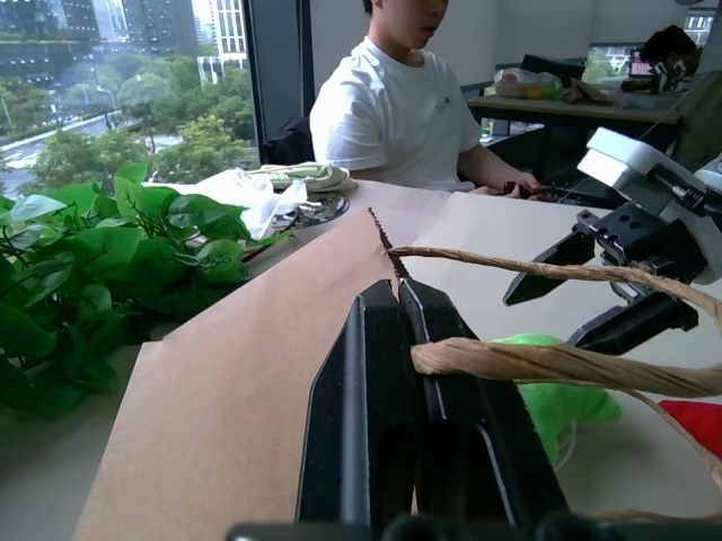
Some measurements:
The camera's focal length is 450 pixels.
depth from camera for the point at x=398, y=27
0.909 meters

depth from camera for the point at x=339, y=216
0.631 meters

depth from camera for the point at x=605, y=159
0.230 meters

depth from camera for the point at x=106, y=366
0.323 meters

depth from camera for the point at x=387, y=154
0.930 meters

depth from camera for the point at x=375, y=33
0.947 meters

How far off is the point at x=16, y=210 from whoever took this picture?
0.318 meters

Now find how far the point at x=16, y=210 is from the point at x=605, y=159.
0.385 meters

